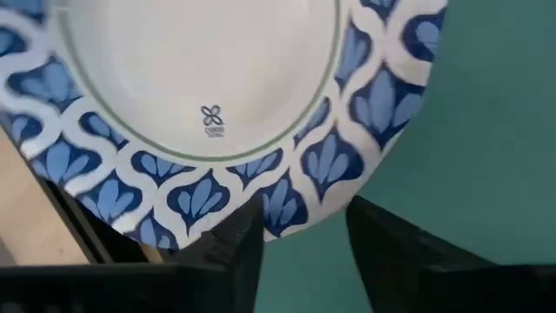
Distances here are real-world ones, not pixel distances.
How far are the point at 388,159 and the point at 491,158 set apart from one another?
0.127ft

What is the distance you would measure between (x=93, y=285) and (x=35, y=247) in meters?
0.225

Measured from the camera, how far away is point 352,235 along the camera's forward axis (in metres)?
0.097

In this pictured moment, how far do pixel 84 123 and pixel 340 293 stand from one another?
5.48 inches

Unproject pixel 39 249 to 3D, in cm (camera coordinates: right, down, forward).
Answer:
(-16.9, 6.3, 19.5)

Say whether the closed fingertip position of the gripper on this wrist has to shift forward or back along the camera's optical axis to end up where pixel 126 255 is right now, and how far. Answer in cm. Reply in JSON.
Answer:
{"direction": "forward", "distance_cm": 6.0}

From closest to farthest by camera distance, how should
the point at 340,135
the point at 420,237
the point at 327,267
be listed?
the point at 420,237 → the point at 340,135 → the point at 327,267

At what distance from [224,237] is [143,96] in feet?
0.247

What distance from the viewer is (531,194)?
110 millimetres

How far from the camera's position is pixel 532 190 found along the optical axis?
0.360ft

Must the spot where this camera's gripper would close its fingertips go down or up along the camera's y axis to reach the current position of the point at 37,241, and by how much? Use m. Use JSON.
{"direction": "down", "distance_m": 0.038}

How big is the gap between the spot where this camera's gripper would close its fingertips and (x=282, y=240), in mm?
42

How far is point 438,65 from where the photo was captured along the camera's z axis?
0.109 meters

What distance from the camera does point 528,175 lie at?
10.9cm

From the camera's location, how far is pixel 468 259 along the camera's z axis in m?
0.060

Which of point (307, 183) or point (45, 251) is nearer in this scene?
point (307, 183)

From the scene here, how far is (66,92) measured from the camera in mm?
109

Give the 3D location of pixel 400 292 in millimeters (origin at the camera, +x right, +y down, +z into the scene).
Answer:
(29, 32, 67)

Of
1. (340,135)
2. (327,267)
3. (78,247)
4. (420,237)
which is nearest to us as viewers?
(420,237)

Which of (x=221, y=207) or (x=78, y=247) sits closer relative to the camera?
(x=221, y=207)

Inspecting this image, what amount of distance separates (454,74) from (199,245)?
11.0 cm

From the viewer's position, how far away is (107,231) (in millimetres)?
168

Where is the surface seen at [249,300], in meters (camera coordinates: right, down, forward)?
(-0.008, 0.038, 0.076)

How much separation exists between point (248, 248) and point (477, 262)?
0.169ft

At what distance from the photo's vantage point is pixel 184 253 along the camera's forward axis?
63mm

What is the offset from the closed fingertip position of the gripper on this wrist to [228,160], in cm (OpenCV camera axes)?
(-3.1, -1.9, 0.4)
